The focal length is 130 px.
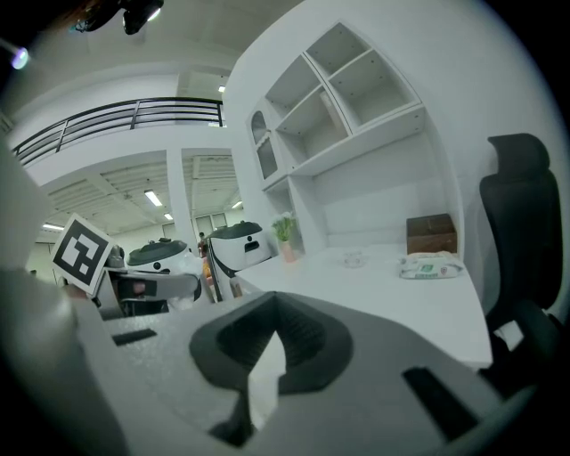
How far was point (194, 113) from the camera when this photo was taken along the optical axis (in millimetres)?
1687

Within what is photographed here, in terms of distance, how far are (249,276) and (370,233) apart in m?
0.708

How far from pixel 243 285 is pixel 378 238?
2.596ft

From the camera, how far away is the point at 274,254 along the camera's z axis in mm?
1491

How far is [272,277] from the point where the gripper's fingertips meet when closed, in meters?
0.540

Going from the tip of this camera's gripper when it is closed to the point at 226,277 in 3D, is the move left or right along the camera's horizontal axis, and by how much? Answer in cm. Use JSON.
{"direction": "left", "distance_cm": 47.6}

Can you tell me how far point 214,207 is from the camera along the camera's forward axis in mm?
3891

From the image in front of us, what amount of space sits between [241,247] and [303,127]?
3.402ft

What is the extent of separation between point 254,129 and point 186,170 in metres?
2.253

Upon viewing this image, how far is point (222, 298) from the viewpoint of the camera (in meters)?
1.238

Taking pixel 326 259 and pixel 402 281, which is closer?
pixel 402 281

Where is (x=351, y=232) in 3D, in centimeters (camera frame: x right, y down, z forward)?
(42.7, 3.5, 75.9)

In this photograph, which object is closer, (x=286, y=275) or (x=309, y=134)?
(x=286, y=275)

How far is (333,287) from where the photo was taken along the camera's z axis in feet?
1.323

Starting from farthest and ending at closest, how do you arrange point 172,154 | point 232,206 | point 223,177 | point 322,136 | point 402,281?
point 232,206 > point 223,177 > point 172,154 > point 322,136 > point 402,281

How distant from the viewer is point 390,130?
0.374 m

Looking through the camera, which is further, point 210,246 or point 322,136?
point 210,246

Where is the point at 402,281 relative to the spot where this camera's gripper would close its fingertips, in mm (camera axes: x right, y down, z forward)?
(358, 106, 189)

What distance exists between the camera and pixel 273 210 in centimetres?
98.3

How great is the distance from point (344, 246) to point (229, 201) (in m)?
3.957

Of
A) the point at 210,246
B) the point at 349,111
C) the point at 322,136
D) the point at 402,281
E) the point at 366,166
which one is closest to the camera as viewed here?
the point at 402,281

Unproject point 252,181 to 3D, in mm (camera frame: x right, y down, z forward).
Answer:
(-337, -546, 1530)

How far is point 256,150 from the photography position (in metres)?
0.908

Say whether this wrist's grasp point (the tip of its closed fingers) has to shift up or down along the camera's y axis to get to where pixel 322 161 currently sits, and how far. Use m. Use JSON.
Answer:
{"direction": "up", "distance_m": 0.394}

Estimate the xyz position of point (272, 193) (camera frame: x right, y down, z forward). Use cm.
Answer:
(-6.0, -25.1, 98.6)

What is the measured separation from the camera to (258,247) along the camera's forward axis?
1.264 metres

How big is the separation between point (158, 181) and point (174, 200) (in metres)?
1.639
